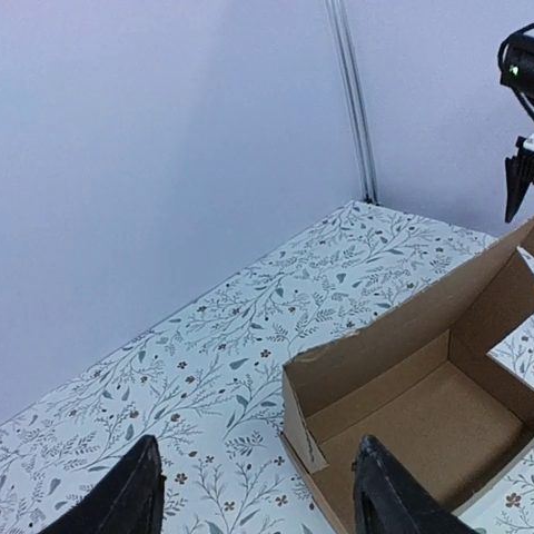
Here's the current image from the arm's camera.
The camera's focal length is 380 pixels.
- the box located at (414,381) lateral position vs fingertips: right 205 millimeters
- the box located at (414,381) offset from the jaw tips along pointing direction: 285 millimeters
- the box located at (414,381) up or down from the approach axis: down
